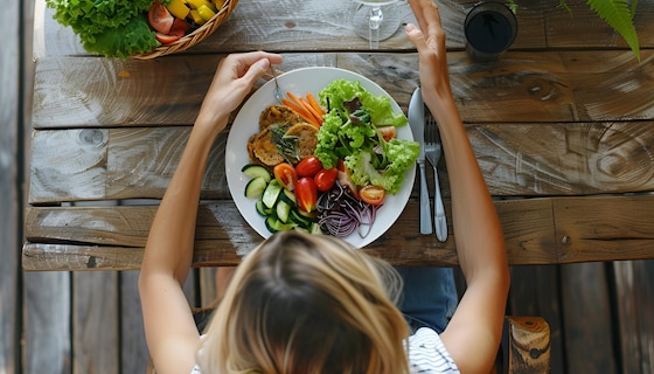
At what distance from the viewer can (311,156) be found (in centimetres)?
145

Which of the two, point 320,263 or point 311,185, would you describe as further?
point 311,185

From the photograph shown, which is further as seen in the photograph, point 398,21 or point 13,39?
point 13,39

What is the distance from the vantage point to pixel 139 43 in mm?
1394

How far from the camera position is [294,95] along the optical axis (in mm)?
1497

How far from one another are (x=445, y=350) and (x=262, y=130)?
23.4 inches

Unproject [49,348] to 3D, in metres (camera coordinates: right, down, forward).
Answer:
(-0.93, 0.54, 2.29)

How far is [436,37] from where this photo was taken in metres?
1.51

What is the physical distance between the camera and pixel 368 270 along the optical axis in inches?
44.3

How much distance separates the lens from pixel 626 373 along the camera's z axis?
2308mm

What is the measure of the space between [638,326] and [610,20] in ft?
4.35

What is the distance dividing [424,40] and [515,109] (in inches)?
10.3

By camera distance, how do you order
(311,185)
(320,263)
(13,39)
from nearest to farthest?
(320,263)
(311,185)
(13,39)

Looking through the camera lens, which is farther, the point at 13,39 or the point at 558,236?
the point at 13,39

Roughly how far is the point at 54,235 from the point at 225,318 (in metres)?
0.64

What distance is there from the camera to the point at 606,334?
2.32 m

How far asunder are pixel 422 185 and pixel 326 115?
0.26 metres

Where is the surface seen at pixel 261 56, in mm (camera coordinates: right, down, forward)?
(-145, -286, 1503)

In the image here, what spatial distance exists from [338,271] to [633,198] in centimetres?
84

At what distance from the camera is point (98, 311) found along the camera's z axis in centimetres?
230

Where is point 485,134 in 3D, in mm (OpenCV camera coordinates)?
(357, -117, 1550)

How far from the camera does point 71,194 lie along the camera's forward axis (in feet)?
4.99

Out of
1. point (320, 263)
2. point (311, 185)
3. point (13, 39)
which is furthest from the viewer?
point (13, 39)
